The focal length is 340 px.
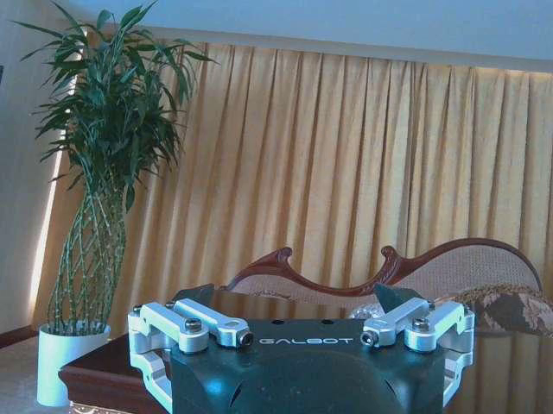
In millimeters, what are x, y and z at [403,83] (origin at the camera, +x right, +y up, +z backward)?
(893, 915, -2417)

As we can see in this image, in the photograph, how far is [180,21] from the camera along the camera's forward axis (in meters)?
2.22

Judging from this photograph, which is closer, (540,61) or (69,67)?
(69,67)

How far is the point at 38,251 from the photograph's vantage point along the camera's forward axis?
94.62 inches

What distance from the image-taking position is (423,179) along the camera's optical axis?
7.808ft

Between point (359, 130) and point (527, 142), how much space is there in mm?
1183

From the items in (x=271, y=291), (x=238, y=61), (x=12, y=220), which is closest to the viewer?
(x=271, y=291)

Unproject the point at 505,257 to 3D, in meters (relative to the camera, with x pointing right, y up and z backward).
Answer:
(1.192, -0.244, -1.765)

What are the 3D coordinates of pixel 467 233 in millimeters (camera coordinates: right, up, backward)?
(1288, -152, -2305)

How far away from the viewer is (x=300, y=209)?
241.3 cm

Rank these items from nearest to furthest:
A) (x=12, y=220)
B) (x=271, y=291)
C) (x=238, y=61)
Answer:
(x=271, y=291) → (x=12, y=220) → (x=238, y=61)

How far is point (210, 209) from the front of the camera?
8.043ft

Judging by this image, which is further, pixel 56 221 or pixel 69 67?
pixel 56 221

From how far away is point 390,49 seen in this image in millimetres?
2355

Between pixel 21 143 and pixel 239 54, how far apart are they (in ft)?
5.22

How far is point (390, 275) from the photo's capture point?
1.83 m

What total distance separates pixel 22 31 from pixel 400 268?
2.65 m

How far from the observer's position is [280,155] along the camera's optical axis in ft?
8.05

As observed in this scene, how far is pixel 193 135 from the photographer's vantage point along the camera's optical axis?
249.5 centimetres

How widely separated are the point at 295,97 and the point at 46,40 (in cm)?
170.0

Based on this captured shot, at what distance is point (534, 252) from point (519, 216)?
0.26 meters

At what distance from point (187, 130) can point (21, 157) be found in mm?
1069
